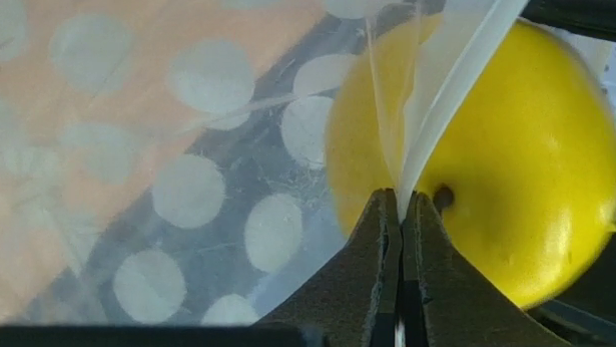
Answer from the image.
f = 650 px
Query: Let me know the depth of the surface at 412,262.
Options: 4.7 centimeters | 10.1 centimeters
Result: 10.1 centimeters
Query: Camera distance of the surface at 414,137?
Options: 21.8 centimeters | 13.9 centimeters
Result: 13.9 centimeters
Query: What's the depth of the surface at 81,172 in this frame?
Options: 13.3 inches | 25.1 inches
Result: 13.3 inches
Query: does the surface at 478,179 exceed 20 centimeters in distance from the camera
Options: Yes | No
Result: No
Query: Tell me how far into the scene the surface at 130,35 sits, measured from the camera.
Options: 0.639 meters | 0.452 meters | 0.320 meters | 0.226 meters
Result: 0.320 meters
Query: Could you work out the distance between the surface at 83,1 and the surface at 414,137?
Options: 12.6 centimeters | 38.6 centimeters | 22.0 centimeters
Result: 22.0 centimeters
